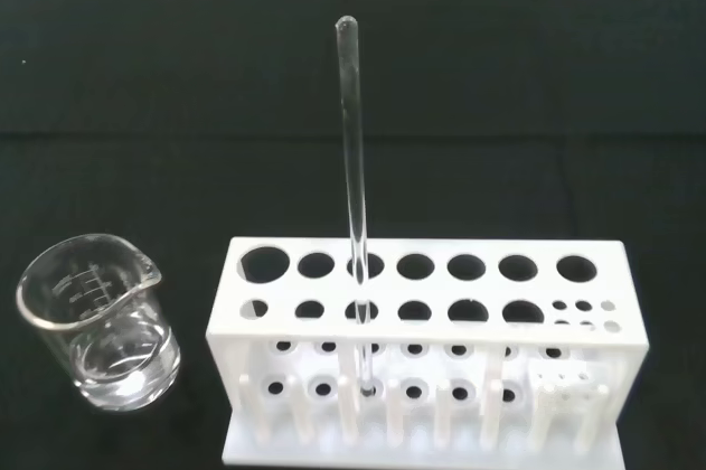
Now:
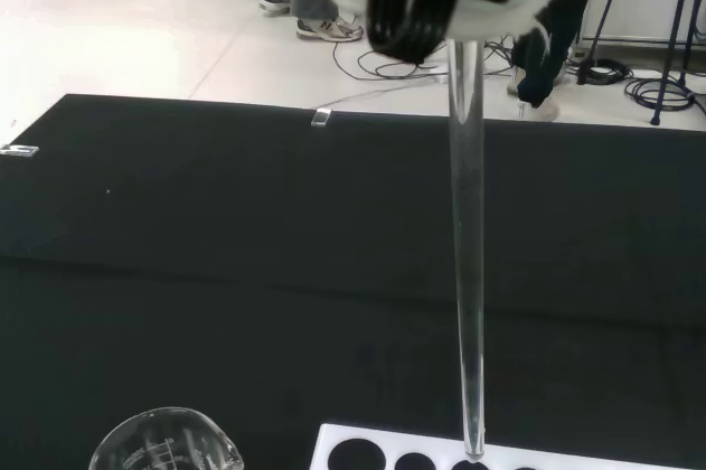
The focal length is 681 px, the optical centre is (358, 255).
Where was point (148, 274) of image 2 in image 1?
[71, 136]
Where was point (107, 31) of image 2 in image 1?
out of view
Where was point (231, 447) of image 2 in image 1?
[149, 263]
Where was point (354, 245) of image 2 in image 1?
[273, 91]
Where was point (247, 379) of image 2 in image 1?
[176, 222]
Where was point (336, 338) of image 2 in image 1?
[258, 178]
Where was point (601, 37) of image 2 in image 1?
out of view
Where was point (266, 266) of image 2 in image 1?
[187, 119]
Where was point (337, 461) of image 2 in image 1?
[246, 266]
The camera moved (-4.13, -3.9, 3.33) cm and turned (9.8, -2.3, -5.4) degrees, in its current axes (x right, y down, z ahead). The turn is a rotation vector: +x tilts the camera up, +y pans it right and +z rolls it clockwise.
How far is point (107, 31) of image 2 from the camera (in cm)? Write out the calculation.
In image 1: out of view, so can't triangulate
Estimated depth ≈ 293.3 cm
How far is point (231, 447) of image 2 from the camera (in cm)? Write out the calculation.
In image 1: (149, 263)
Lens distortion: small
Corrected for the turn = (149, 263) rotated by (-9.8, 2.3, 5.4) degrees = (171, 361)
Shift in y = 361 - 447 = -86 px
Pixels from centre = 361 - 255 = 106 px
Depth = (focal length · move down - pixels from centre · move ahead) / shift = (681 · (-3.9) - 106 · 3.33) / (-86) = (-2655.9 - 352.98) / (-86) = -3008.88 / (-86) = 35.0 cm
